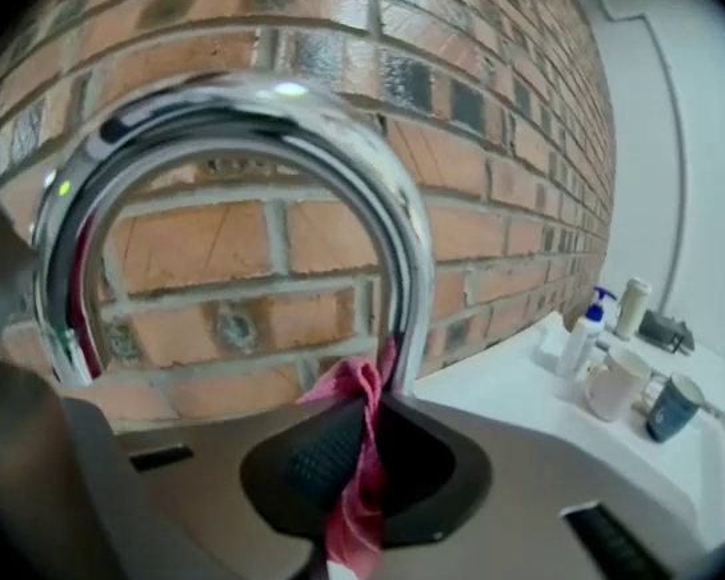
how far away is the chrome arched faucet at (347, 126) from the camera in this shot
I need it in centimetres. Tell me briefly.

The chrome arched faucet at (347, 126) is at a depth of 4 cm.

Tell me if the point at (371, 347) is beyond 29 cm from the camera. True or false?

False.

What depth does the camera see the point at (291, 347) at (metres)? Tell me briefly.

Along the camera's viewing axis, the point at (291, 347) is 0.15 m out.

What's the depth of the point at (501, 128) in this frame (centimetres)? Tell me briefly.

In this image, the depth of the point at (501, 128) is roughly 15 cm.

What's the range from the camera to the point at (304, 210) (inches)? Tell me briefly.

Looking through the camera, the point at (304, 210) is about 5 in away.

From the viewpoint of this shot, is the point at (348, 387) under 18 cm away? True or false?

True.

